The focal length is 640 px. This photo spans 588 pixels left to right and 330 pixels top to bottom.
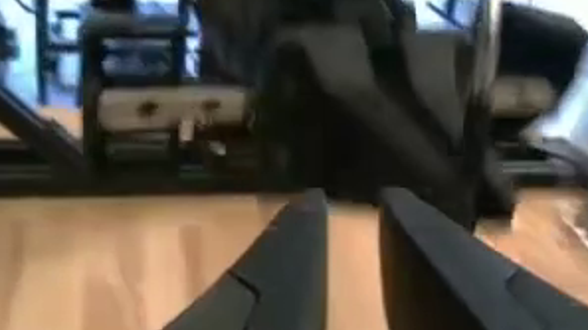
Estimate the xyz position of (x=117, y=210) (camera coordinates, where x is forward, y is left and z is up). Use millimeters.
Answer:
(541, 146, -37)

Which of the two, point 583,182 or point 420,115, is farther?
point 583,182

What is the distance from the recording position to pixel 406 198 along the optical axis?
100 mm

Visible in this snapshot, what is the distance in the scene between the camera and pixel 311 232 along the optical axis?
0.088 metres

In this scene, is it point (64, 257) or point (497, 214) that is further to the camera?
point (64, 257)

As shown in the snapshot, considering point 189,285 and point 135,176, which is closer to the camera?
point 189,285

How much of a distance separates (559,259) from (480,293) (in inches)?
20.62

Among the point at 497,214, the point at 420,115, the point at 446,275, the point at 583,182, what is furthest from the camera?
the point at 583,182

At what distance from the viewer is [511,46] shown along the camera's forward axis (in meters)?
0.233

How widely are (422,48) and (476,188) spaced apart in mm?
63

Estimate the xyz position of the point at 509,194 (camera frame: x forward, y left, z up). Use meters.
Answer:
(0.156, -0.052, -0.007)

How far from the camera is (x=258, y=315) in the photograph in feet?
0.218

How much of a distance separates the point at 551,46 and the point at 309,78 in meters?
0.105

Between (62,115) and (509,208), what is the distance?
0.609 meters

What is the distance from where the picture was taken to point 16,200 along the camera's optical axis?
0.536m

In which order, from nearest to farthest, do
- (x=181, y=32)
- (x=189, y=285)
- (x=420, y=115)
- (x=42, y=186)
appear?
1. (x=420, y=115)
2. (x=181, y=32)
3. (x=189, y=285)
4. (x=42, y=186)

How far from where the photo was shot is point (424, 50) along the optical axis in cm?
20.4

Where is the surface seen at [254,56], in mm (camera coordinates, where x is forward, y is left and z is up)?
(248, 15, 43)

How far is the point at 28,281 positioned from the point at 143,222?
104mm

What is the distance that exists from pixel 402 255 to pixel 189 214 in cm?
47.5

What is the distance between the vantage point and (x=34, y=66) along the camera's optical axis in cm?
254.4

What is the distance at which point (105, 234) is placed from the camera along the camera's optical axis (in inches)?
20.16

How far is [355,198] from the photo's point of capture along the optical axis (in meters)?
0.195
